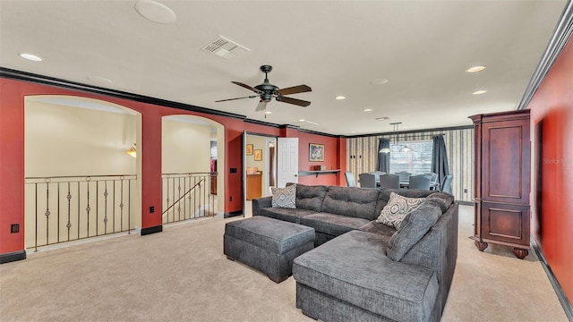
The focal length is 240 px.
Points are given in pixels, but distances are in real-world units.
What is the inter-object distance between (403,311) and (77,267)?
11.6 feet

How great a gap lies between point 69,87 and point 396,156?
29.4 ft

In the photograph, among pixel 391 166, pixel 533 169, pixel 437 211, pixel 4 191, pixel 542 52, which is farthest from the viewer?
pixel 391 166

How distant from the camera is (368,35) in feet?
7.04

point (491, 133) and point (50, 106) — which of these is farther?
point (50, 106)

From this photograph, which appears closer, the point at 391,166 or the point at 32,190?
the point at 32,190

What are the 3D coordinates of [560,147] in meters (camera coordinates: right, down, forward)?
(2.67, -0.14, 2.30)

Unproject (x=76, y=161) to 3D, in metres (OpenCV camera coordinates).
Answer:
(-4.50, 0.01, 5.07)

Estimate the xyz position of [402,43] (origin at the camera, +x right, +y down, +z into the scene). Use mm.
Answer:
(1121, -1138, 2287)

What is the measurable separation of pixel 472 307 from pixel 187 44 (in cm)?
359

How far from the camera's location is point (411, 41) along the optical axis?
225 centimetres

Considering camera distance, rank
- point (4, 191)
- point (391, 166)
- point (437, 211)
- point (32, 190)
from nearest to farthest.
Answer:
point (437, 211), point (4, 191), point (32, 190), point (391, 166)

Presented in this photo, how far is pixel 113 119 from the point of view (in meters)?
5.54

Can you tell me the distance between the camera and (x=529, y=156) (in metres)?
3.11

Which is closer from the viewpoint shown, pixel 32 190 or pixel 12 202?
pixel 12 202

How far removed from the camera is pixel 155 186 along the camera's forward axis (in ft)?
14.4

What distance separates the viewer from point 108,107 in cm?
520

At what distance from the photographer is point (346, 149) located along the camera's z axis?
10.1 m

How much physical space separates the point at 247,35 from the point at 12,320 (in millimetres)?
3073

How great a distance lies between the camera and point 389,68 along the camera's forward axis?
2898mm

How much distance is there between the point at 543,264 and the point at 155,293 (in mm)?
4417

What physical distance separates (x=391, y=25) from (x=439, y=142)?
274 inches

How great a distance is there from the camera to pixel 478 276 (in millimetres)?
2643
